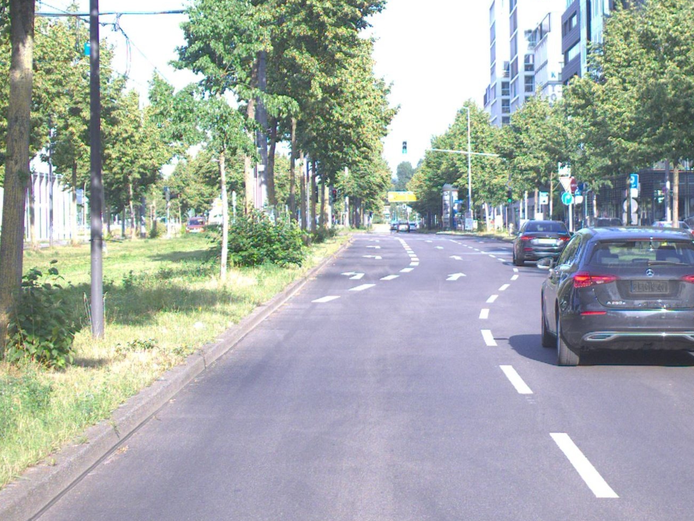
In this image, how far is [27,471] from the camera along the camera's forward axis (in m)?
9.81

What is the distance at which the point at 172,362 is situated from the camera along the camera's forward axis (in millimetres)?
16939

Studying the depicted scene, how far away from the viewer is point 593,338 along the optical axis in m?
18.0

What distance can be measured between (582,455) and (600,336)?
5.89 metres

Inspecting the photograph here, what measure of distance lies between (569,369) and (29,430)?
850cm

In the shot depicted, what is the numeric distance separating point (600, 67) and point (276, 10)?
80.9ft

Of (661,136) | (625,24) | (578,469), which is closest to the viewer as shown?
(578,469)

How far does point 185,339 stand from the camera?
1962 centimetres

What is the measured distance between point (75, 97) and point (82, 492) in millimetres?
66617

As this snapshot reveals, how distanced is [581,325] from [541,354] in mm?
1724

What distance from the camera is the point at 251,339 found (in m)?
22.1

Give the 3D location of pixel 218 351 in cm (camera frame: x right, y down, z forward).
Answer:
(-130, 91, 1860)

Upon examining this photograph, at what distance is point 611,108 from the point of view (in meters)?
63.4

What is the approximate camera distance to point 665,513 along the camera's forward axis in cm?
975

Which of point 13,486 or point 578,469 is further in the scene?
point 578,469

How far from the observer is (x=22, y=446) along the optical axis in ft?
34.7

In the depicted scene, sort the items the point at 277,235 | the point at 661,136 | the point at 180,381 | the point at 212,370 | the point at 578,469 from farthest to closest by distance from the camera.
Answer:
the point at 661,136 > the point at 277,235 > the point at 212,370 > the point at 180,381 > the point at 578,469

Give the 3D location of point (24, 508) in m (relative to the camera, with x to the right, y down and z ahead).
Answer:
(-1.56, 1.19, 8.92)

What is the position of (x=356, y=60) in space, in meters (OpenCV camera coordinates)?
(0.29, -5.86, 54.20)

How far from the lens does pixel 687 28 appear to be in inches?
1797

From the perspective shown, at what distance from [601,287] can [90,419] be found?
7.30 metres

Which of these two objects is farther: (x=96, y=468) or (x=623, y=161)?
(x=623, y=161)

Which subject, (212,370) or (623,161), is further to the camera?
(623,161)
